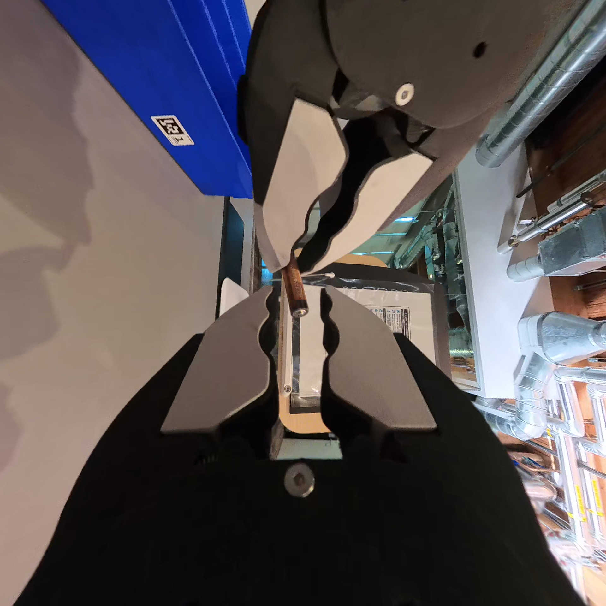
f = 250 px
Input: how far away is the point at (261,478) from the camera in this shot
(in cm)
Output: 5.0 cm
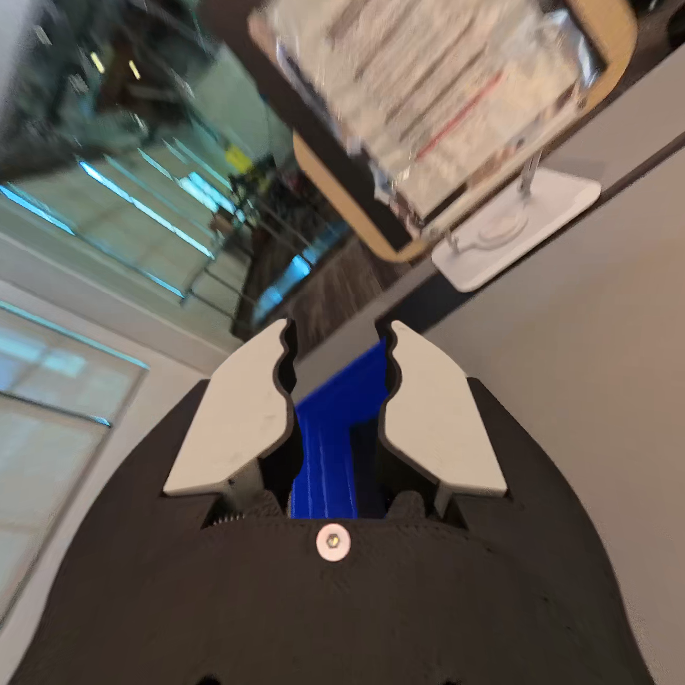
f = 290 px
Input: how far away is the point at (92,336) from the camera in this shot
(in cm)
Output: 274.2 cm
